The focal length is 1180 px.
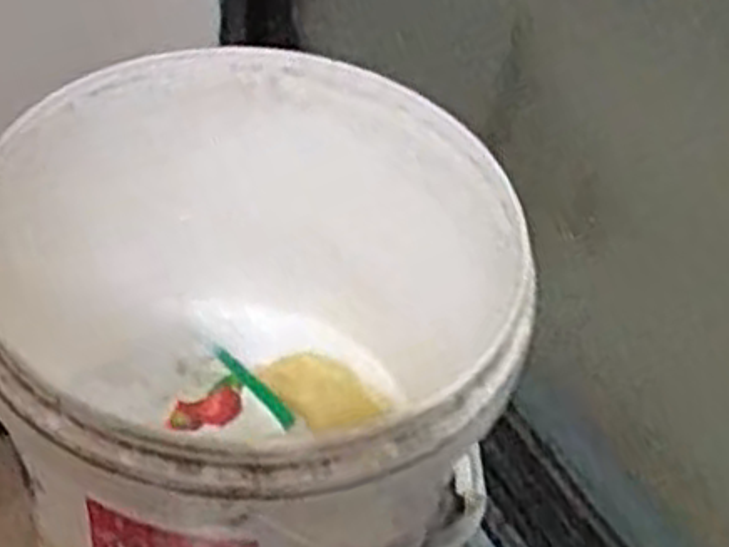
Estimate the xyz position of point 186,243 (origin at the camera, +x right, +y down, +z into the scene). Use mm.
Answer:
(-125, -21, 820)

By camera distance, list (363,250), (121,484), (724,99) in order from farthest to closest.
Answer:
(363,250) > (724,99) > (121,484)

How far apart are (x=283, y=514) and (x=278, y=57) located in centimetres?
30.3

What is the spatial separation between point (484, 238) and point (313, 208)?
0.12 m

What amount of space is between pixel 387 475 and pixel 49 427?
16.2 cm

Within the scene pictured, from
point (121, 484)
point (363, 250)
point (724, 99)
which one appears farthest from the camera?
point (363, 250)

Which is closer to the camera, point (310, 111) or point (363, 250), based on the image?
point (310, 111)

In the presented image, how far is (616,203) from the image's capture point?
0.75m

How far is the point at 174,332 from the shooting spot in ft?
2.81

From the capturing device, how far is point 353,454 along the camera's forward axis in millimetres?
552

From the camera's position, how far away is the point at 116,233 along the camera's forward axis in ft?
2.62

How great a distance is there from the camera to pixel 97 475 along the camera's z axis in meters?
0.56

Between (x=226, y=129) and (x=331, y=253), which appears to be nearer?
(x=226, y=129)

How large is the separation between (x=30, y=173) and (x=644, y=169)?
383 millimetres

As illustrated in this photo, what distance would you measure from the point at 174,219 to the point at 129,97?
4.44 inches

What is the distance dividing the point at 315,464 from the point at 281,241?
0.994ft

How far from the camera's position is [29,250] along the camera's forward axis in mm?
792

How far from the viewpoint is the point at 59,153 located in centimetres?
74.3

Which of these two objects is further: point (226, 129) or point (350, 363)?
point (350, 363)

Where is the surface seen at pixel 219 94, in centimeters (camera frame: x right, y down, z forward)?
(-9.1, -11.3, 74.0)

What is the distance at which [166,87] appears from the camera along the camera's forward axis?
72.1cm

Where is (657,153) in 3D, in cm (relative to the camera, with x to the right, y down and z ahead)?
(17.3, -7.2, 73.4)

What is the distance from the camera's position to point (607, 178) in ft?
2.44
